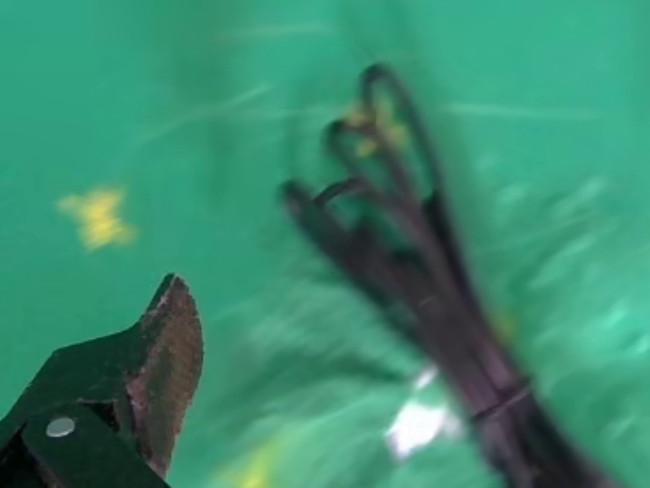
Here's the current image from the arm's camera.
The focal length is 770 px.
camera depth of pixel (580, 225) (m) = 0.19
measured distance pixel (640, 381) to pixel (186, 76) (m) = 0.13
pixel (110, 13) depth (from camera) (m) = 0.19
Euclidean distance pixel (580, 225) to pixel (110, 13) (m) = 0.13
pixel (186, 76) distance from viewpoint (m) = 0.19
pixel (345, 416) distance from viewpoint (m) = 0.18
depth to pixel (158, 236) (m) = 0.18
